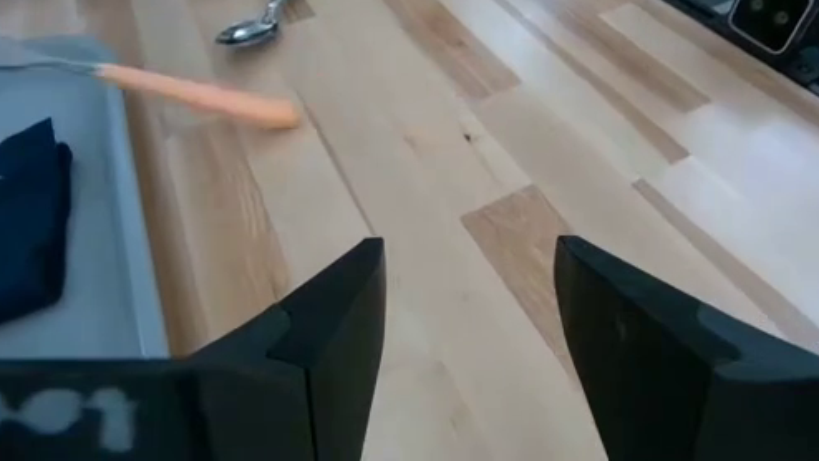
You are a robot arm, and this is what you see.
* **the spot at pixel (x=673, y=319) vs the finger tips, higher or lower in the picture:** Lower
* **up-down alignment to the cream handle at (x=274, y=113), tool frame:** Down 26 millimeters
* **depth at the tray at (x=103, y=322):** 252 millimeters
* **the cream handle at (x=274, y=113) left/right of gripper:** Left
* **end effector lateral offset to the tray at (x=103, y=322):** Left 163 millimeters
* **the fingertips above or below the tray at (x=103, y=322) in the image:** Above
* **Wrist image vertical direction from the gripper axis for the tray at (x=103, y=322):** Down
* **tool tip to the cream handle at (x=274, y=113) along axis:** 227 millimeters
